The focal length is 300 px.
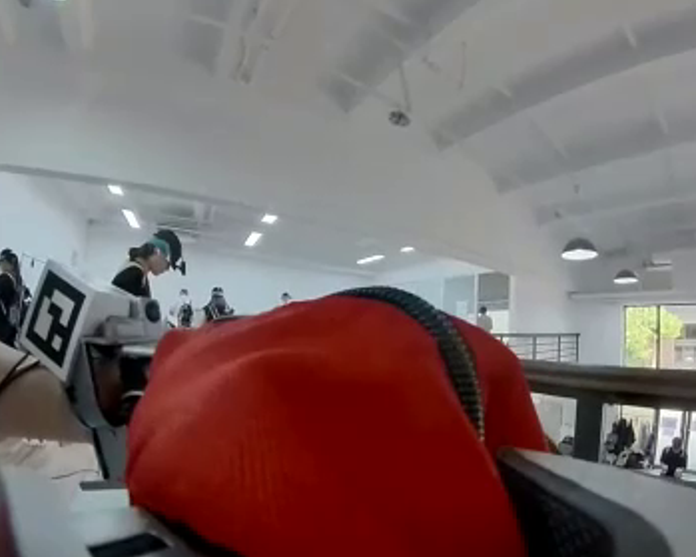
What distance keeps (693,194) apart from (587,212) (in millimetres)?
1904

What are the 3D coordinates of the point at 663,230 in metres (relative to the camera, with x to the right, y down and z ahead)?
(6.045, -1.160, 3.787)

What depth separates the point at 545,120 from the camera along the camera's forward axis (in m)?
3.046

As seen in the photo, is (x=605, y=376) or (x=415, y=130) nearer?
(x=605, y=376)

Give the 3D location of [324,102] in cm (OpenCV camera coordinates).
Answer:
(-37.7, -204.1, 344.5)

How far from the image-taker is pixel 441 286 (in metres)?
6.647

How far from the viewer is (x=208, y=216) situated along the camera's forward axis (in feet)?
24.376

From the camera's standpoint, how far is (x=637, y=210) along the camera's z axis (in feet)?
11.880

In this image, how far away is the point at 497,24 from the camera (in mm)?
2068

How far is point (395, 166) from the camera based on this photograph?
3968 millimetres

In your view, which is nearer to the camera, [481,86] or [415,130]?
[481,86]

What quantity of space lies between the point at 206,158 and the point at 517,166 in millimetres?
4259

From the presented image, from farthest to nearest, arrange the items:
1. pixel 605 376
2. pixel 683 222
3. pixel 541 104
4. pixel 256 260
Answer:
pixel 256 260
pixel 683 222
pixel 541 104
pixel 605 376

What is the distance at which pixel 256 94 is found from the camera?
313.5 centimetres

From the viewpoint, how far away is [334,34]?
8.340 feet

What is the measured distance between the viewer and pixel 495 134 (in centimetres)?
361.7

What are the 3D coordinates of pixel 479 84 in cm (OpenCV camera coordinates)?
(131.3, -223.7, 288.5)

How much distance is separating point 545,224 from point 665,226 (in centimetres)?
252.9

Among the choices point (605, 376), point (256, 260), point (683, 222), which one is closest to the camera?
point (605, 376)

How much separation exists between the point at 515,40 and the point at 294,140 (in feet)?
8.189

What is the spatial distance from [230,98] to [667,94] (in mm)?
4694

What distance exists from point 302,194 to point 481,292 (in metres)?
4.166

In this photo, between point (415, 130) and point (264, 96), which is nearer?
point (264, 96)
